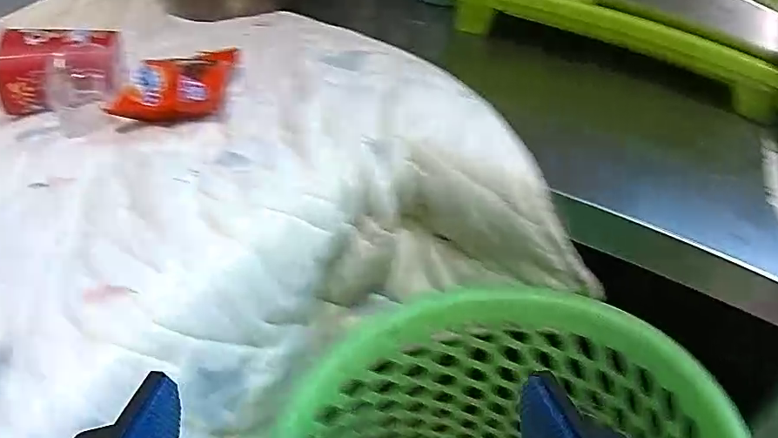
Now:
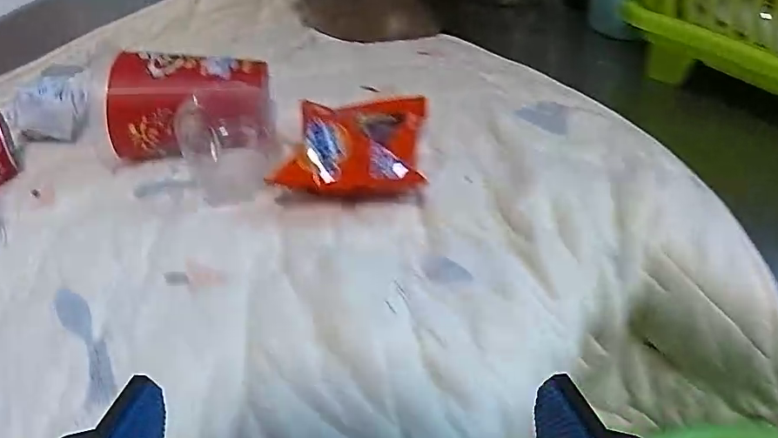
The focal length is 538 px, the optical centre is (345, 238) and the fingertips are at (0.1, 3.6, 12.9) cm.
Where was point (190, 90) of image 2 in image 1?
[55, 54]
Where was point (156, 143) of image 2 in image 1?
[31, 98]
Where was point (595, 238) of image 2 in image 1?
[357, 132]
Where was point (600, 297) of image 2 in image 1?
[361, 176]
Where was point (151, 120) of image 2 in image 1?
[27, 79]
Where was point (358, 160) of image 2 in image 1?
[171, 88]
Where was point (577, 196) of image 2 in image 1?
[345, 105]
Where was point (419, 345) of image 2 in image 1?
[198, 203]
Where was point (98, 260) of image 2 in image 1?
out of view
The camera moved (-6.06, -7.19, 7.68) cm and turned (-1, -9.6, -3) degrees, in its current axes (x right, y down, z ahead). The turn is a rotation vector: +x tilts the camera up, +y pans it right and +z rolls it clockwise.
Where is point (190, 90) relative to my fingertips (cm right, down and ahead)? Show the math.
In image 1: (55, 54)
Lens distortion: too large to triangulate
Estimated depth ≈ 32.4 cm
Right of the camera ≈ -9.9 cm
Down from the camera ≈ -9.4 cm
Offset = (right, down, depth) - fingertips = (-9.9, -9.4, 32.4) - (0.1, 3.6, 12.9) = (-10.0, -13.0, 19.5) cm
Between the fingers? no
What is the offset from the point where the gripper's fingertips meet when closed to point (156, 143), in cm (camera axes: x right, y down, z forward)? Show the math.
In image 1: (31, 98)
Lens distortion: too large to triangulate
Estimated depth ≈ 34.0 cm
Right of the camera ≈ -12.7 cm
Down from the camera ≈ -6.4 cm
Offset = (right, down, depth) - fingertips = (-12.7, -6.4, 34.0) - (0.1, 3.6, 12.9) = (-12.8, -10.0, 21.1) cm
Between the fingers? no
